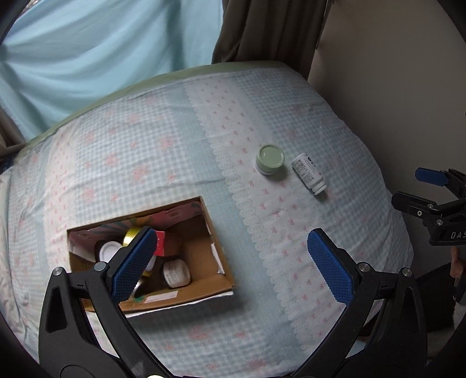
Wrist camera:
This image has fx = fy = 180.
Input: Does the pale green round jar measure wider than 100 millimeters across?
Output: No
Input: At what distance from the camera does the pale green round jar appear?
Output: Approximately 418 millimeters
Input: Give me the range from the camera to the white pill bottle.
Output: Approximately 408 millimeters
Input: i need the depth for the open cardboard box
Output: Approximately 310 millimeters
